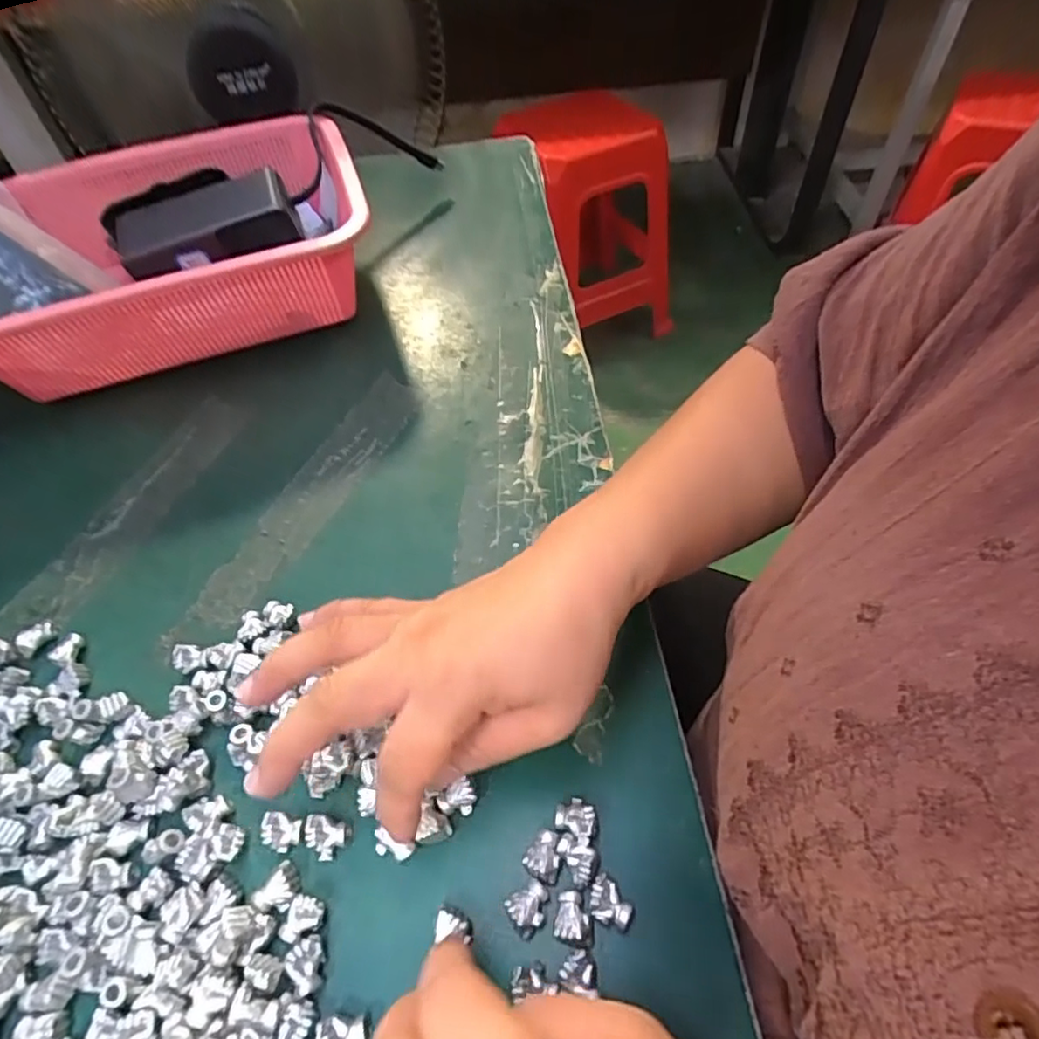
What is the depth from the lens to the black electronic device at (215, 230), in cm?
46.3
